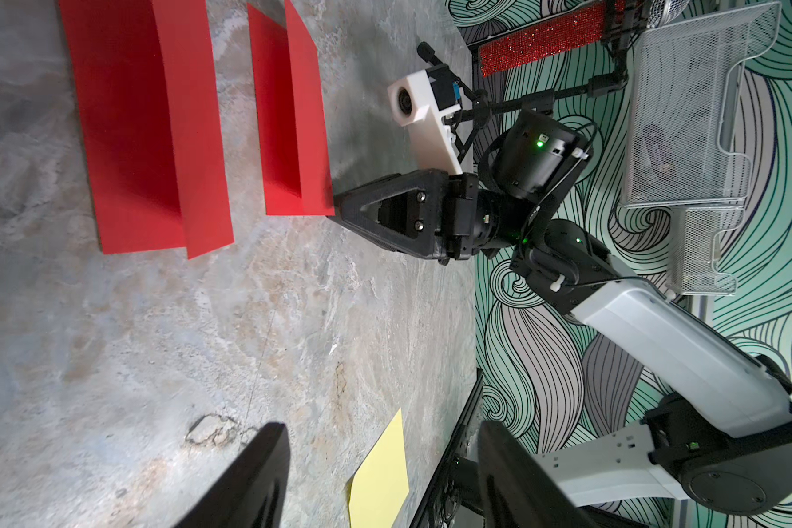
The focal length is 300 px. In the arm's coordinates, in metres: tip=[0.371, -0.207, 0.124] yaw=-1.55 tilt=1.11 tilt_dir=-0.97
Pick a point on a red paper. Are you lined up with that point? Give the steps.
Red paper: at (138, 44)
Going straight down, the gripper lands at: (186, 376)
Gap right in the image ≈ -0.028 m
Gap up in the image ≈ 0.148 m
Image right, in the arm's axes = (cos(yaw), sin(yaw)) = (cos(-1.55), sin(-1.55)) = (0.021, -1.000)
Image up, in the arm's axes = (-sin(yaw), cos(yaw)) = (1.000, 0.021)
Move = gap right × image right + gap up × image up = -0.028 × (0.021, -1.000) + 0.148 × (1.000, 0.021) = (0.147, 0.031) m
New position = tip + move = (0.371, -0.207) + (0.147, 0.031) = (0.518, -0.176) m
Length of the move = √(0.147² + 0.031²) = 0.150 m
Lined up (within 0.02 m)? 0.150 ≥ 0.02, so no
